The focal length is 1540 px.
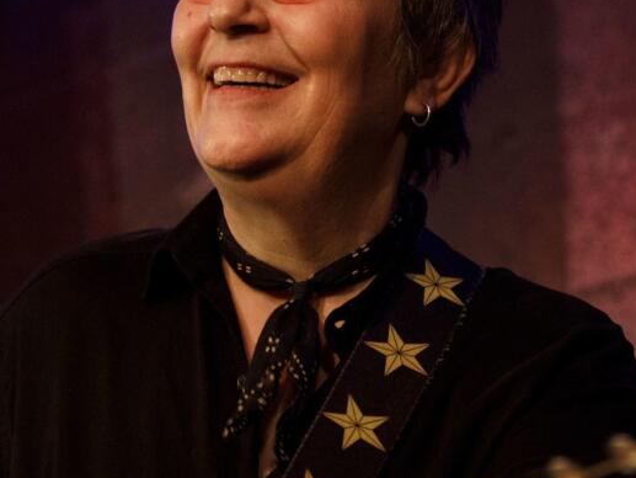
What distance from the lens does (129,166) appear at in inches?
155

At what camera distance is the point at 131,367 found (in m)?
2.21

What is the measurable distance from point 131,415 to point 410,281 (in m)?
0.44

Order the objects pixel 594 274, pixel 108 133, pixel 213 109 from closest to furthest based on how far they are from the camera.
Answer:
pixel 213 109, pixel 594 274, pixel 108 133

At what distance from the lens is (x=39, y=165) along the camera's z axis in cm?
406

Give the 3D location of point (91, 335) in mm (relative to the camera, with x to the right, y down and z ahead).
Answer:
(-331, 141, 2247)

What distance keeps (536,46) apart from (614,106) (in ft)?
0.79

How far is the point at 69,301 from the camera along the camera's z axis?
7.52 ft

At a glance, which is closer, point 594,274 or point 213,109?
point 213,109

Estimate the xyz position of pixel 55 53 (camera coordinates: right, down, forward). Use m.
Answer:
(-0.70, -0.49, 4.08)

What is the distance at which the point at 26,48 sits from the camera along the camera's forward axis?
413 centimetres

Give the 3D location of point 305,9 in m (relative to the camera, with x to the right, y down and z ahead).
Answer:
(-0.02, -0.32, 2.17)

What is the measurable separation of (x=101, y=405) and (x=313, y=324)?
12.6 inches

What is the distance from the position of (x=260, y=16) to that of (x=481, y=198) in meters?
1.42

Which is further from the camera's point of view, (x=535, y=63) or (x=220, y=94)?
(x=535, y=63)

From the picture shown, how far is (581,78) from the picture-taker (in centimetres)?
339

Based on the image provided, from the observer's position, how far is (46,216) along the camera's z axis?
4.02 meters

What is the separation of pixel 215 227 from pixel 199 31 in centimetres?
31

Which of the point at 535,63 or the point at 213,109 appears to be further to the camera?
the point at 535,63

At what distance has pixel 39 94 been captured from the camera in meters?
4.09

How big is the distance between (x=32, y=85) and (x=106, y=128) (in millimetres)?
276

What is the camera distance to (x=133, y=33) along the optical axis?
13.0 ft

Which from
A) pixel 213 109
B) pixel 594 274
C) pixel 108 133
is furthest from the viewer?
pixel 108 133
